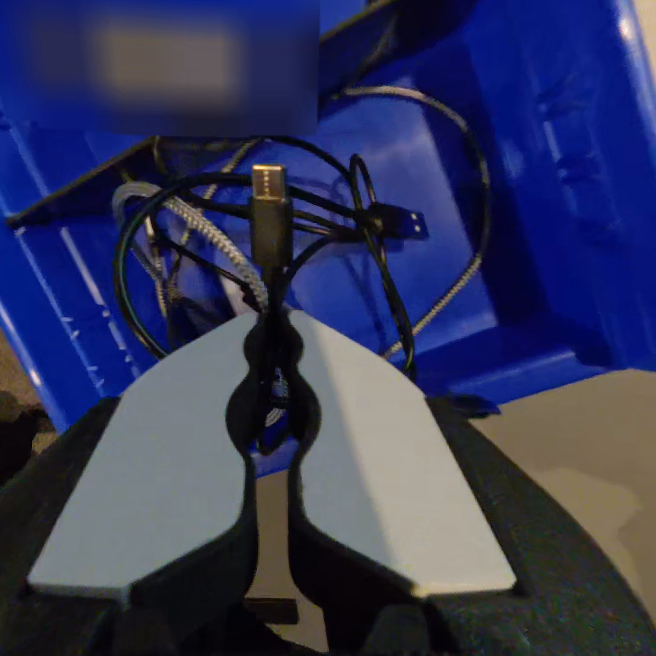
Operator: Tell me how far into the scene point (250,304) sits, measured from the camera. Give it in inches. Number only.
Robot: 9.5
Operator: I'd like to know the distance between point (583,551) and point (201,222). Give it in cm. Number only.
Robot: 11.4
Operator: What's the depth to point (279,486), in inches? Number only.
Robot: 11.5
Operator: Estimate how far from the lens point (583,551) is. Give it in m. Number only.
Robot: 0.072
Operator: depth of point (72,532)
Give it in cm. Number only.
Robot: 6.5
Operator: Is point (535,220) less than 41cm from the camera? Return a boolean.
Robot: True
